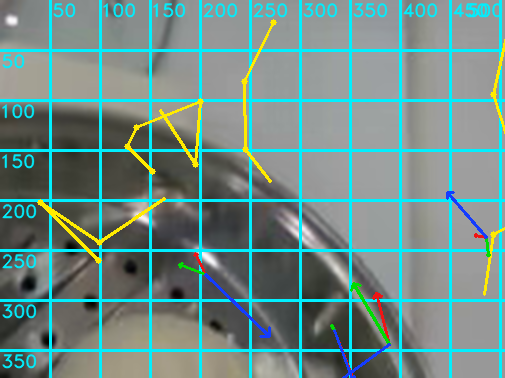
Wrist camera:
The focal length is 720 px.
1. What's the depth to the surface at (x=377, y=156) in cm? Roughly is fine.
The distance between the camera and the surface at (x=377, y=156) comes out to 61 centimetres.
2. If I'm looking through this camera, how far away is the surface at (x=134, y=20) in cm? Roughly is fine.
The depth of the surface at (x=134, y=20) is 53 centimetres.
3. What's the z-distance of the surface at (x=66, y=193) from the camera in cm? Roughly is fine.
The range from the camera to the surface at (x=66, y=193) is 30 centimetres.
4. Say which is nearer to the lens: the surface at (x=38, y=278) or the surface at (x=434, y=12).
In the depth comparison of the surface at (x=38, y=278) and the surface at (x=434, y=12), the closer one is the surface at (x=38, y=278).
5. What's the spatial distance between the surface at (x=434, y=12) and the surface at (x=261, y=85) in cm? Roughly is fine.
The distance separating the surface at (x=434, y=12) and the surface at (x=261, y=85) is roughly 18 centimetres.
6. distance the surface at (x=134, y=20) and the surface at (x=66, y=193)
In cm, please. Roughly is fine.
Taking depth into account, the surface at (x=134, y=20) and the surface at (x=66, y=193) are 27 centimetres apart.
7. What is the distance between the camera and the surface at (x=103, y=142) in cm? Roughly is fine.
In this image, the depth of the surface at (x=103, y=142) is roughly 25 centimetres.
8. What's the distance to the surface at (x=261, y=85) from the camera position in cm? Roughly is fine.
The depth of the surface at (x=261, y=85) is 57 centimetres.
